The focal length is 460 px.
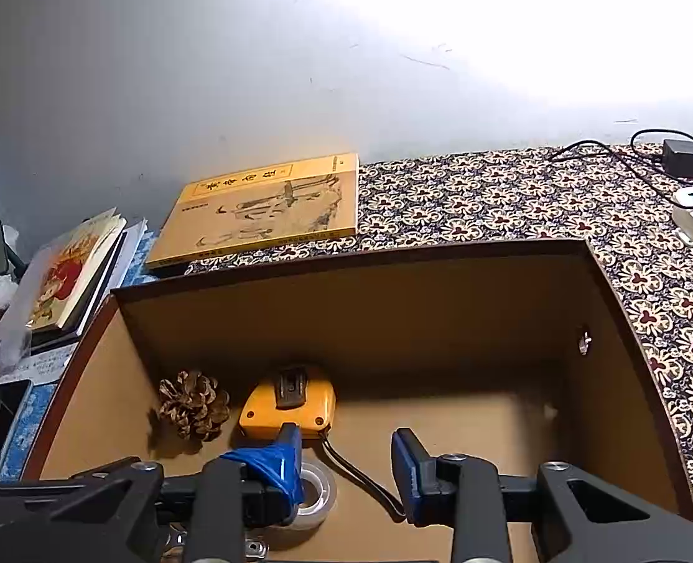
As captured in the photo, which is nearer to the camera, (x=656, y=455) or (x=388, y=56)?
(x=656, y=455)

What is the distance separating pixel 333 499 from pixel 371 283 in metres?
0.131

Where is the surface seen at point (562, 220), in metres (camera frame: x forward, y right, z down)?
(0.444, 0.223, -0.067)

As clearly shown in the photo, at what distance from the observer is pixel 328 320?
0.300m

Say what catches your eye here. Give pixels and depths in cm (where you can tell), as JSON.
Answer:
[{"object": "clear tape roll", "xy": [315, 491]}, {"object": "pine cone", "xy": [193, 405], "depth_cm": 29.4}, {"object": "yellow book", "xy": [261, 208], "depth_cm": 53.8}, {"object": "orange tape measure", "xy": [290, 405], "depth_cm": 30.0}, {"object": "open brown box", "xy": [635, 352], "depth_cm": 18.5}]

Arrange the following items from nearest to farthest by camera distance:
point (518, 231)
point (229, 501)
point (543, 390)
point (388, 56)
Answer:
1. point (229, 501)
2. point (543, 390)
3. point (518, 231)
4. point (388, 56)

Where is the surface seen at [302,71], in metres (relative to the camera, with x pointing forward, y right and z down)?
(0.536, -0.054, -0.262)

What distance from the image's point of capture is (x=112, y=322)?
28.8cm

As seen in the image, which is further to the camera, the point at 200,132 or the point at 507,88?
the point at 200,132

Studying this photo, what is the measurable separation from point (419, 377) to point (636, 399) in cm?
16.7

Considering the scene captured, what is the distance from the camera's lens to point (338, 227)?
47.9 centimetres

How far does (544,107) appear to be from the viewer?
53.8 centimetres

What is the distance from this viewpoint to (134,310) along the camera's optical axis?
0.968ft

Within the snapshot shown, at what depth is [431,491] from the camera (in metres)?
0.088

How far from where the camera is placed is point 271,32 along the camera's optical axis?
503mm

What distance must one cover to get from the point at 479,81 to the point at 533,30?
0.100m

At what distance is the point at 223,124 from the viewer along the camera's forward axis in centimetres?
58.2

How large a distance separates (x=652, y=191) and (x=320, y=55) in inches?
16.93
